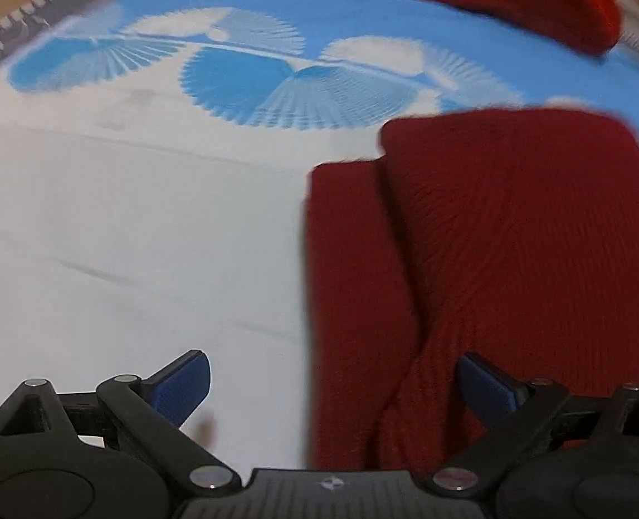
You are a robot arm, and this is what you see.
Question: Is the surface at (144, 352) set back farther from the camera than the surface at (175, 260)?
Answer: no

Question: How far from the camera would you say the surface at (54, 332) is in centimetres? Leave out the unit.
Answer: 22.5

Question: Find the depth of the surface at (130, 336). Give it in centimetres. Leave out the unit.
Answer: 23.0

Question: dist the surface at (144, 352) to the surface at (175, 260) in centimetres? Leave out the unit.
Answer: 6.9

